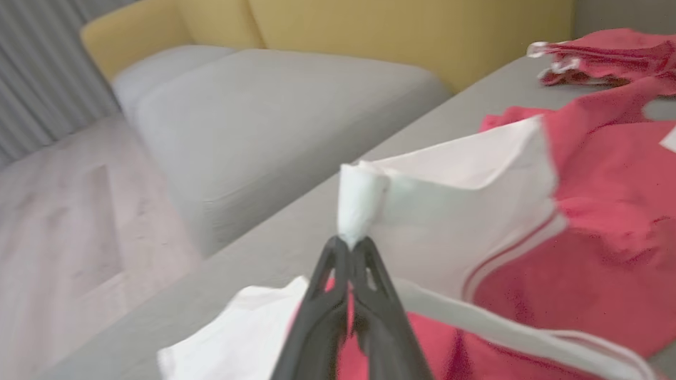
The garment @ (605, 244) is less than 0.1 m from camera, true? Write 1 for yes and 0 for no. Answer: 0
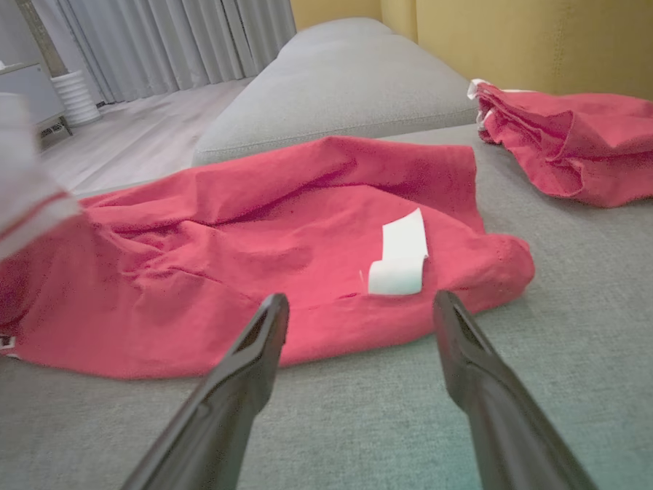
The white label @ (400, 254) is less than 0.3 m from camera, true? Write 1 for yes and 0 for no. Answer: 1
